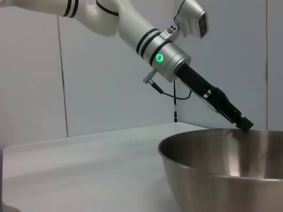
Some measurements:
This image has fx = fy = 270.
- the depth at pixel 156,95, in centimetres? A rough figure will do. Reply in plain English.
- Approximately 100 cm.
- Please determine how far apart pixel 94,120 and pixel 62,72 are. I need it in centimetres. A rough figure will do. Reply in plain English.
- Roughly 19 cm in a straight line.
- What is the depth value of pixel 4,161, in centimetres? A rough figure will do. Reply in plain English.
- Roughly 63 cm.
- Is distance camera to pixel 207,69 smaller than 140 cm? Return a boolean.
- True
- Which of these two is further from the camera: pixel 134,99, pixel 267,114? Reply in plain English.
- Pixel 134,99 is deeper.
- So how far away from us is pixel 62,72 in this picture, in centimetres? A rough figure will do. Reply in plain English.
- 85 cm.
